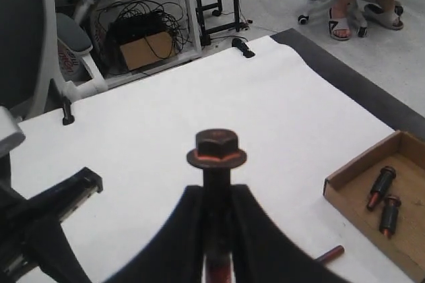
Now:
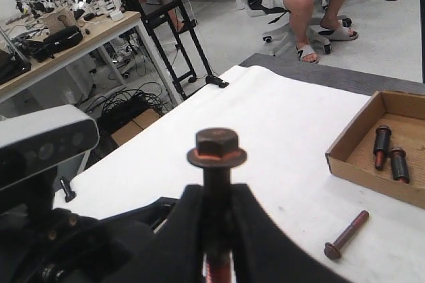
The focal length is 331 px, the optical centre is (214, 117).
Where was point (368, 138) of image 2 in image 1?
[370, 172]
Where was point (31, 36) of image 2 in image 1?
out of view
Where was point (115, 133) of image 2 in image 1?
[124, 46]
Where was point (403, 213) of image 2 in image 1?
[375, 262]
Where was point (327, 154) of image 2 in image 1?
[326, 180]
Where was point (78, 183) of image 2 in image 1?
[78, 108]
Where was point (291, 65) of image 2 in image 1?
[324, 57]
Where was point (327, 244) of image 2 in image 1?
hidden
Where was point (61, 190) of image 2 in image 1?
[60, 109]
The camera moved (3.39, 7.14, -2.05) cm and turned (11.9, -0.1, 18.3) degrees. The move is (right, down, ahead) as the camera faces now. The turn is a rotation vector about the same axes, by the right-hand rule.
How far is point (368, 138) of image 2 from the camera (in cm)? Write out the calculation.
Same point in image 1: (370, 172)
Lens distortion: small
With the camera's turn undone = (370, 172) rotated by (-11.9, 0.1, -18.3) degrees = (398, 189)
Disparity in y = 189 - 138 = 51 px
Pixels from centre = 189 - 117 = 72 px
Depth = (focal length * move down - pixels from centre * move ahead) / disparity = (331 * 7.14 - 72 * (-2.05)) / 51 = (2363.34 - (-147.6)) / 51 = 2510.94 / 51 = 49.2 cm
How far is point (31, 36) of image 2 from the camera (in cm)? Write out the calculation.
Same point in image 1: out of view, so can't triangulate
Depth by eye ~ 181.5 cm
